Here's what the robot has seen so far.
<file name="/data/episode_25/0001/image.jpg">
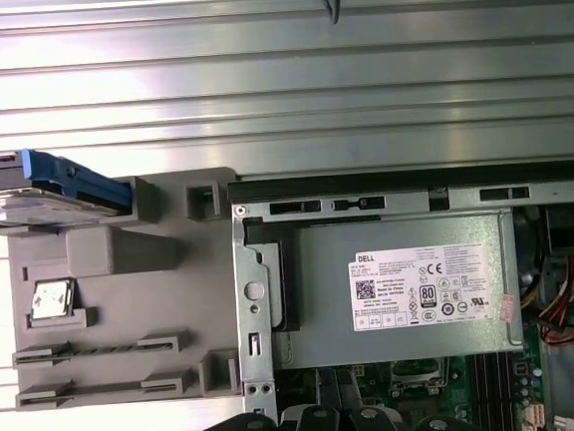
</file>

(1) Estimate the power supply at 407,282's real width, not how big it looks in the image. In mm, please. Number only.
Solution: 77
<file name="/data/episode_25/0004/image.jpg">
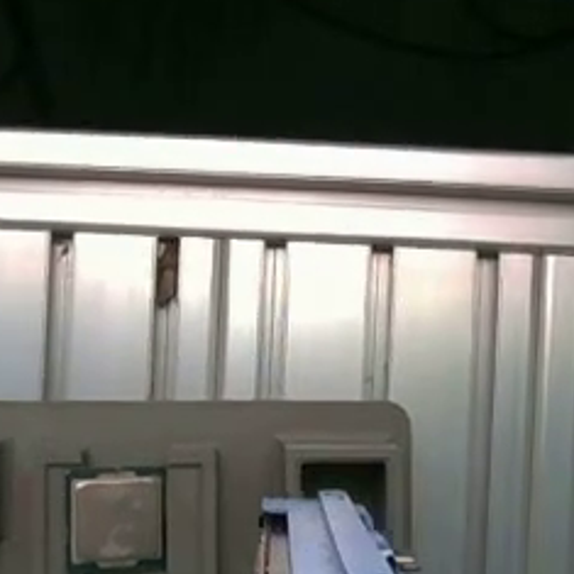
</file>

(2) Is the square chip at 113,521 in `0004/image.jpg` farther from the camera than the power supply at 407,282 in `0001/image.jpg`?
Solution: yes
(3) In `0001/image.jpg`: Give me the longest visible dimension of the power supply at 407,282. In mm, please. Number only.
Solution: 122
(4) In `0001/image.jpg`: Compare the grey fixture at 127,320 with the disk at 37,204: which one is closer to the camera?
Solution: disk
